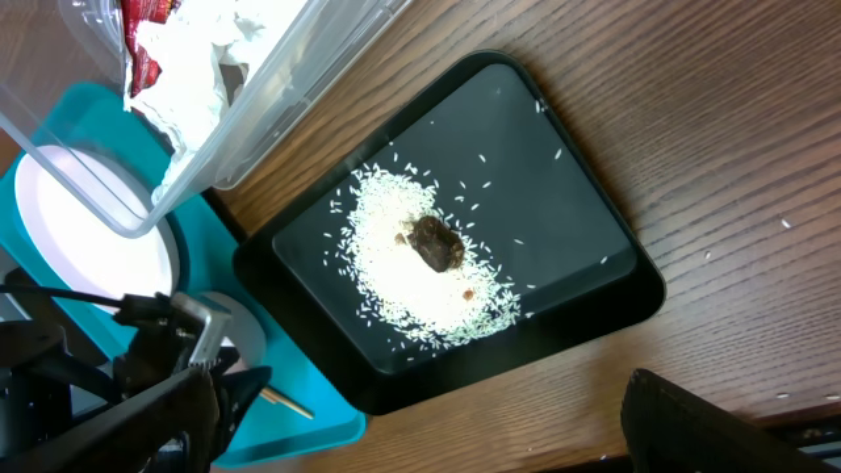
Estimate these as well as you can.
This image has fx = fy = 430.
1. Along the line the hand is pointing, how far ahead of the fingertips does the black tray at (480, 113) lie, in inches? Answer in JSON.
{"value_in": 8.1}
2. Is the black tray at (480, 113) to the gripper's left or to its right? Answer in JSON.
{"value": "right"}
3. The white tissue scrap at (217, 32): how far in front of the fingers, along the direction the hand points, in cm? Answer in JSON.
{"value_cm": 21.3}
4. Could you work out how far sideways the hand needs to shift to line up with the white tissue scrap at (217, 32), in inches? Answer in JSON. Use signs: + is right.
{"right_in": -4.8}
